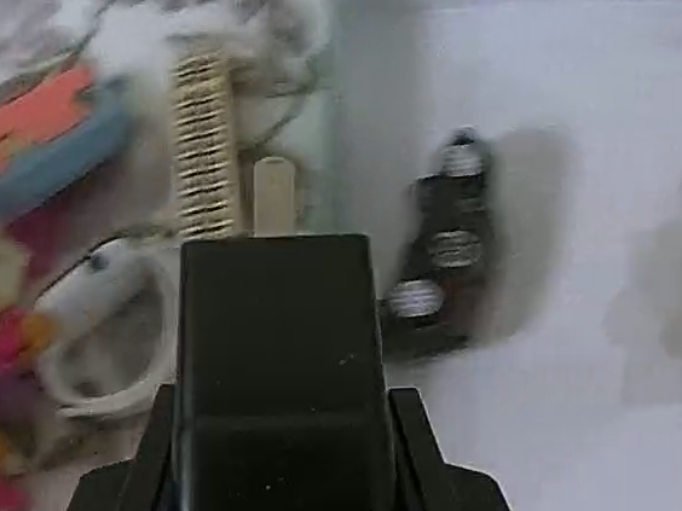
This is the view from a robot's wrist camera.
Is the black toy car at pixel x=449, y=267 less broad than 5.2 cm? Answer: yes
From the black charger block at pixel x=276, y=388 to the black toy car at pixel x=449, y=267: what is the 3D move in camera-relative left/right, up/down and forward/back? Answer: right: 4.8 cm, up: 0.7 cm, forward: 10.9 cm
